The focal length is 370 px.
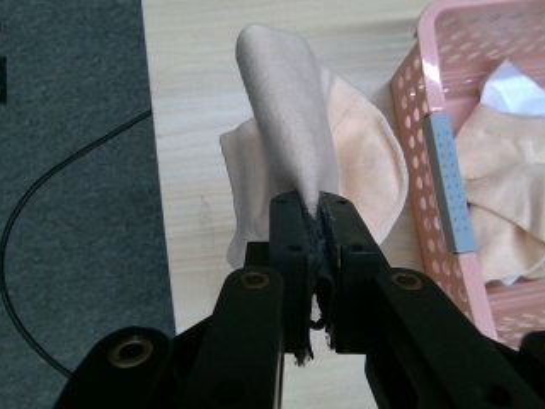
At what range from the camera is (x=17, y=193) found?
2.916ft

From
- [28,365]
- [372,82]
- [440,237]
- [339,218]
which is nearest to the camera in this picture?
[339,218]

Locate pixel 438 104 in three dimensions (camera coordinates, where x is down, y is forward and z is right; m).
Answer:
(-0.056, 0.206, 0.093)

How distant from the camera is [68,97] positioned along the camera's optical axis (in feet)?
3.022

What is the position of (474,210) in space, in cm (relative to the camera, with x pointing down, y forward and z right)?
(0.4, 25.0, 13.8)

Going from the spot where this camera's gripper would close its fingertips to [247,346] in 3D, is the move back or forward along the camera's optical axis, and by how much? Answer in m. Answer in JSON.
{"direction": "back", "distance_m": 0.057}

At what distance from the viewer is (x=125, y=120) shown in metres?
0.920

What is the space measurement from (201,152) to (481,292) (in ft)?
0.676

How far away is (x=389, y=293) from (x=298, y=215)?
33mm

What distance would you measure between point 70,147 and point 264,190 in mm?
912

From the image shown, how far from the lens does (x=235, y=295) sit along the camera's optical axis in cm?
6.8

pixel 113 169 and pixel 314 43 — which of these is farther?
pixel 113 169

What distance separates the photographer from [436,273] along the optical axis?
0.844 feet

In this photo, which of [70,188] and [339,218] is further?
[70,188]

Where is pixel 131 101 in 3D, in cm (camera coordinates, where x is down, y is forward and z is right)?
(-25.8, 92.7, -35.1)

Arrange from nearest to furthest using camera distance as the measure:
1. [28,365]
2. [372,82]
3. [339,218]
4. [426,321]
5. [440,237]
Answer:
[426,321], [339,218], [440,237], [372,82], [28,365]

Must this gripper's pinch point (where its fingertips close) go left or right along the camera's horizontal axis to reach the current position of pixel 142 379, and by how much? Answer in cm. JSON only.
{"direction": "left", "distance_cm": 2.9}

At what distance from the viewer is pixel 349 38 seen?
0.977ft

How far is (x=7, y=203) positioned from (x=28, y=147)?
14.4 cm

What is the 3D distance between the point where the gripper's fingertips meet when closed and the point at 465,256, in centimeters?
12.8

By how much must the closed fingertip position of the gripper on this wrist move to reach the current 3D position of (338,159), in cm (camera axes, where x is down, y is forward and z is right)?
(-2.7, 4.6, 1.8)

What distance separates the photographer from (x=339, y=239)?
84 millimetres

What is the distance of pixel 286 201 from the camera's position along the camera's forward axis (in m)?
0.107

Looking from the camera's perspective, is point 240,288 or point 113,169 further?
point 113,169

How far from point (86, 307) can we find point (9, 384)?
238mm

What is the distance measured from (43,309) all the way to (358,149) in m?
0.945

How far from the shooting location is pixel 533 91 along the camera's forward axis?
0.913 ft
